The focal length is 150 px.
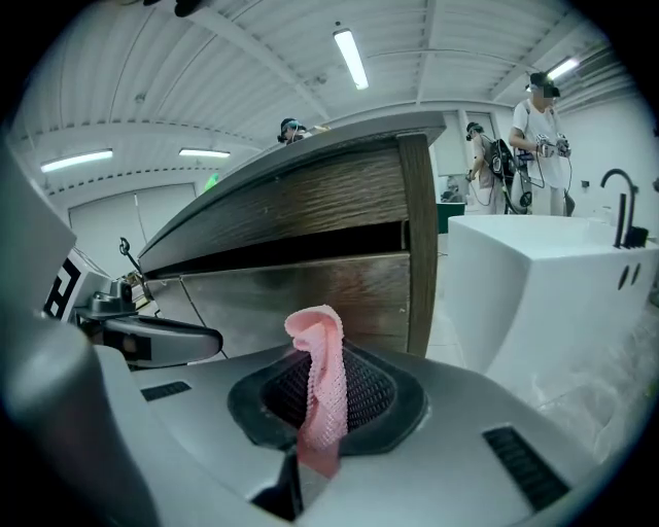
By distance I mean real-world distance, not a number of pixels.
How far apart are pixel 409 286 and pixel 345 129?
0.120 meters

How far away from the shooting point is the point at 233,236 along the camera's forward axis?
0.466 feet

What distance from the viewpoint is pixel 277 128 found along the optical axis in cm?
287.9

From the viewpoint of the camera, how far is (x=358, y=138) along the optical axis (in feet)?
0.270

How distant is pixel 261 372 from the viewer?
0.186ft

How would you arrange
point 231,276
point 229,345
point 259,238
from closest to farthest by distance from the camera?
1. point 259,238
2. point 231,276
3. point 229,345

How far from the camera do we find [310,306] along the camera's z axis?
149mm

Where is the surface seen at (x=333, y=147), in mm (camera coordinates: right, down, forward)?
(2, -77, 89)

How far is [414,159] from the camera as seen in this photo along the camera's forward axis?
80 mm

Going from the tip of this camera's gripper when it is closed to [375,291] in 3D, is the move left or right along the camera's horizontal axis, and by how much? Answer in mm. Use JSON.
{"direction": "right", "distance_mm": 44}

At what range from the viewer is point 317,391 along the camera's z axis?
0.081 m

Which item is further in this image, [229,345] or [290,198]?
[229,345]

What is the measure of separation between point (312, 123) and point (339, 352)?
4316 millimetres

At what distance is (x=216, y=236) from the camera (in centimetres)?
15.0

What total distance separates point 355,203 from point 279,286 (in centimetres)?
10.6

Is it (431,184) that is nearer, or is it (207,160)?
(431,184)

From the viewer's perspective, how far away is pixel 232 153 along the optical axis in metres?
3.267

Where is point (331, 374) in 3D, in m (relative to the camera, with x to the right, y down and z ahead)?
(0.001, 0.068, 0.085)

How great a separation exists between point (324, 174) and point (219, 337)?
0.171 m

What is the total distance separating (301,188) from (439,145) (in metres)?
4.114

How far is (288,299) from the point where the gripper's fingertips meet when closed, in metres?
0.061

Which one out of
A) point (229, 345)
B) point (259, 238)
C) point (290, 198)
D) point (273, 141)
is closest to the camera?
point (290, 198)

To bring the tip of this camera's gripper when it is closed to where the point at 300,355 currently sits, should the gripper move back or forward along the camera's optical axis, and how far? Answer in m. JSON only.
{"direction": "back", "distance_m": 0.028}

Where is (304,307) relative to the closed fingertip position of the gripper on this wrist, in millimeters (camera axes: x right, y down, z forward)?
(-18, -9, 45)

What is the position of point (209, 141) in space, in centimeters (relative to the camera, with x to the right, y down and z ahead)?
(-249.0, -254.0, 225.6)

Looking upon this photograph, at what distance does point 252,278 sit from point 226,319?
0.416ft
